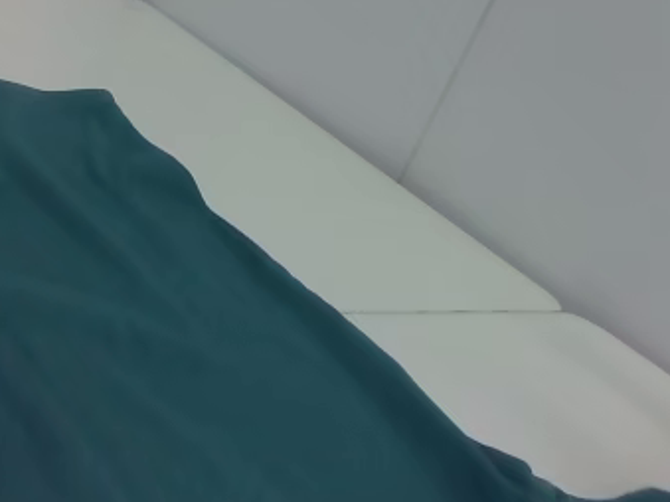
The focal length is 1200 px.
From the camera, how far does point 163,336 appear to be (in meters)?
0.552

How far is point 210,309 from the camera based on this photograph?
60.7cm

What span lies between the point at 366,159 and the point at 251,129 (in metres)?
0.139

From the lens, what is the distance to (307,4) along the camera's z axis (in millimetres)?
1124

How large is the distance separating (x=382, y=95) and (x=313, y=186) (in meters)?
0.190

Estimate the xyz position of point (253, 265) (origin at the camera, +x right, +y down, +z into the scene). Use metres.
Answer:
(-0.046, 0.009, 0.686)

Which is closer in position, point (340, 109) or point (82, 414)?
point (82, 414)

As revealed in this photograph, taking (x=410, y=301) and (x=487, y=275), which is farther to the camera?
(x=487, y=275)

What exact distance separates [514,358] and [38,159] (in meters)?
0.320

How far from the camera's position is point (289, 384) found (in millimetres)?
573

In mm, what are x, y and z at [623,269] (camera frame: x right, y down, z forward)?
(218, 13, 938)

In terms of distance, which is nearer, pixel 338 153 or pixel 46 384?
pixel 46 384

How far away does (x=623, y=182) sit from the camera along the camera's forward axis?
0.938 meters

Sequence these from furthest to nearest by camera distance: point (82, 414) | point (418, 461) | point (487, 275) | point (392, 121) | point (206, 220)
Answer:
point (392, 121), point (487, 275), point (206, 220), point (418, 461), point (82, 414)

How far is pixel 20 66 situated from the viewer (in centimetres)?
83.6

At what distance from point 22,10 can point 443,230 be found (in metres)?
0.391

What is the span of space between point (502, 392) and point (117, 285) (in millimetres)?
246

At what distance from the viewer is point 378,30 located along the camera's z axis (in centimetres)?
107.5

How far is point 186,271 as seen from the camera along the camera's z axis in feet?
2.085

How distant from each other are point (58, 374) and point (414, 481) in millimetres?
164

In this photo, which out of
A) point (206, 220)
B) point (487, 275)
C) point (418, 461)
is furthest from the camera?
point (487, 275)

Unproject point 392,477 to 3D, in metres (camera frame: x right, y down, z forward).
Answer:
(0.024, 0.098, 0.534)

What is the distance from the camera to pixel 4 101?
73.7cm
